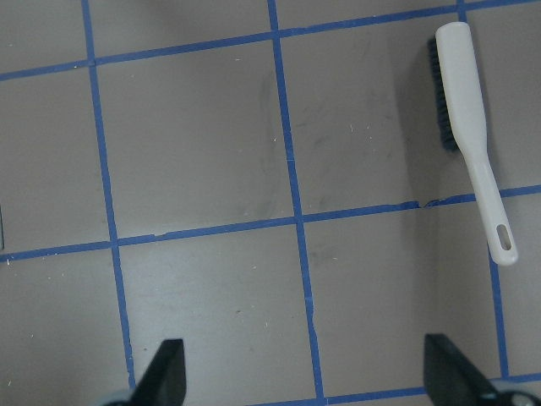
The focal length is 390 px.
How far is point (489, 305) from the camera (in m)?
0.499
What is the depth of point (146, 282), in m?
0.515
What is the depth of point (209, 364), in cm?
51.5
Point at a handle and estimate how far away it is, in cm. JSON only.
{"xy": [500, 238], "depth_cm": 41.3}
